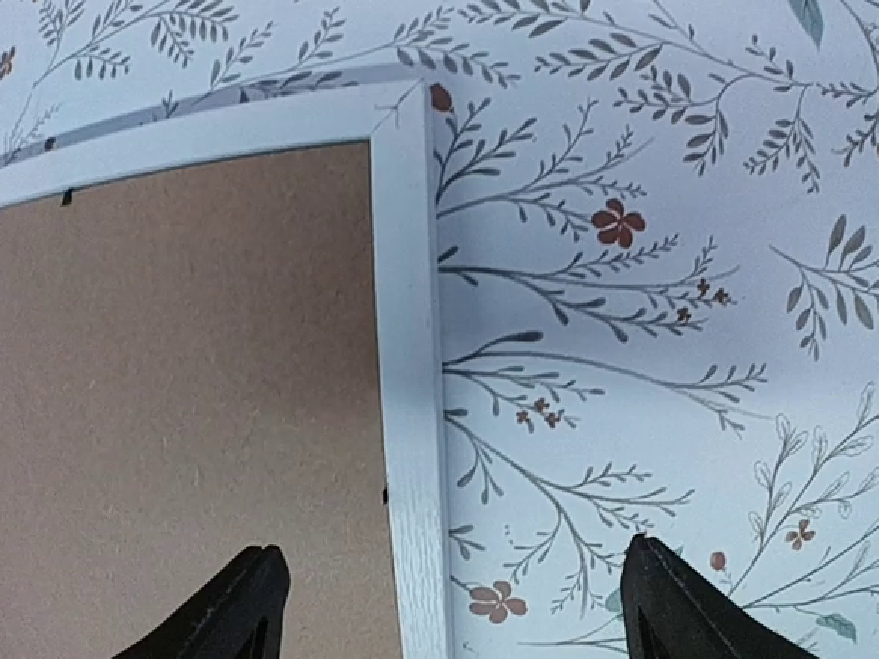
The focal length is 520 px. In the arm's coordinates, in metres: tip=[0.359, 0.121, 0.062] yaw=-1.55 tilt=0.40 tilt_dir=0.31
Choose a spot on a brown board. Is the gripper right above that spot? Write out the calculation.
Brown board: at (168, 362)
Spot straight below the gripper: (472, 474)
Error right in the image ≈ -0.096 m
Error up in the image ≈ 0.034 m
Image right, in the arm's axes = (cos(yaw), sin(yaw)) = (cos(-1.55), sin(-1.55)) = (0.021, -1.000)
Image up, in the arm's axes = (-sin(yaw), cos(yaw)) = (1.000, 0.021)
Move = error right × image right + error up × image up = -0.096 × (0.021, -1.000) + 0.034 × (1.000, 0.021) = (0.032, 0.097) m
Target = tip + move = (0.359, 0.121) + (0.032, 0.097) = (0.391, 0.218) m
Distance to move = √(0.032² + 0.097²) = 0.102 m
Lined up (within 0.02 m)? 0.102 ≥ 0.02, so no
